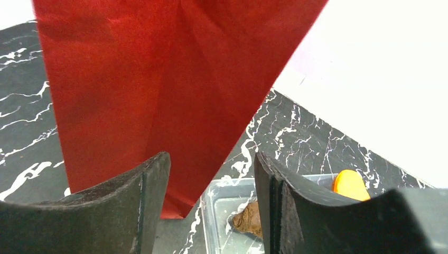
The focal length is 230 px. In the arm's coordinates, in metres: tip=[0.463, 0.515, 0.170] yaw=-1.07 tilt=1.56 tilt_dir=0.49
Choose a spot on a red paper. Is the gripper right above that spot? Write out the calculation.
Red paper: at (164, 67)
Spot straight below the gripper: (184, 211)
Gap right in the image ≈ -0.038 m
Gap up in the image ≈ 0.024 m
Image right, in the arm's axes = (cos(yaw), sin(yaw)) = (cos(-1.07), sin(-1.07)) = (0.480, -0.877)
Image up, in the arm's axes = (-sin(yaw), cos(yaw)) = (0.877, 0.480)
Move = gap right * image right + gap up * image up = -0.038 * (0.480, -0.877) + 0.024 * (0.877, 0.480) = (0.003, 0.045) m
Goal = tip + move = (0.463, 0.515) + (0.003, 0.045) = (0.466, 0.560) m
Distance to move = sqrt(0.003^2 + 0.045^2) = 0.045 m
Lined up (within 0.02 m)? 0.045 >= 0.02, so no
